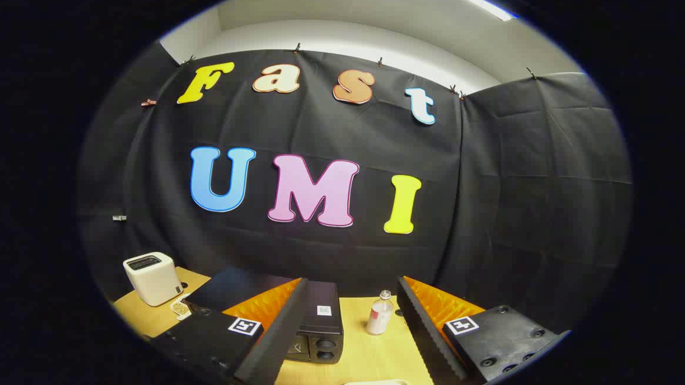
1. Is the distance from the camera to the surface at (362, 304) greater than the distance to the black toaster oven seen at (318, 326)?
Yes.
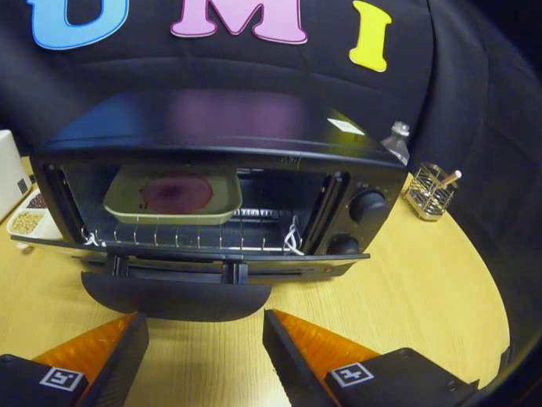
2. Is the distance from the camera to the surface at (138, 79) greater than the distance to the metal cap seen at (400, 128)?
Yes.
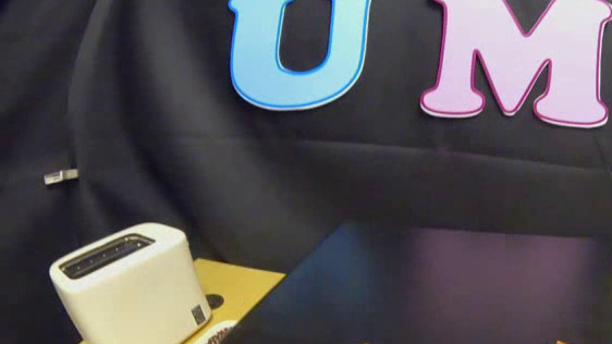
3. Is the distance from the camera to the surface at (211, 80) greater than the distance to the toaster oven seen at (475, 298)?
Yes.
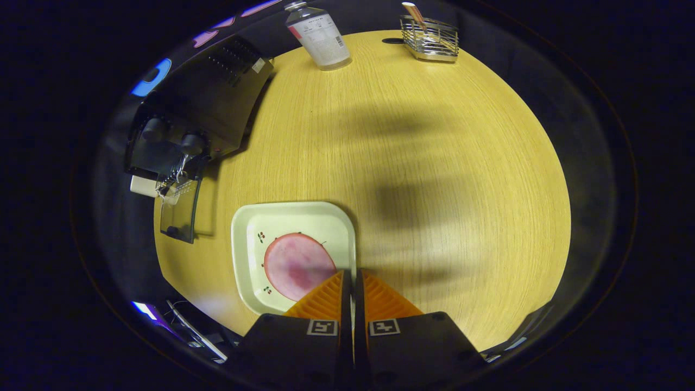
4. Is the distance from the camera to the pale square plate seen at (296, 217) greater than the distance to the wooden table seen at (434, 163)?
Yes.
